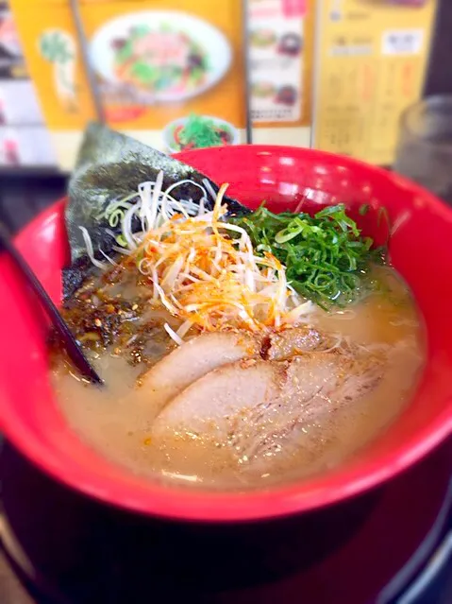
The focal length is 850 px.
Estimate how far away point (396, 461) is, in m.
0.270
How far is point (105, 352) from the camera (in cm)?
35.4
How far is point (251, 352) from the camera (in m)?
0.341
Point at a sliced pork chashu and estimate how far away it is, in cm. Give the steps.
Position in the image: (266, 403)
Opposite edges: (153, 433), (381, 371)
Apparent size = sqrt((381 - 153)^2 + (433 - 371)^2) = 236 px
Actual size: about 9.0 cm
Depth = focal length * actual size / apparent size = 850 * 9.0 / 236 = 32.4 cm
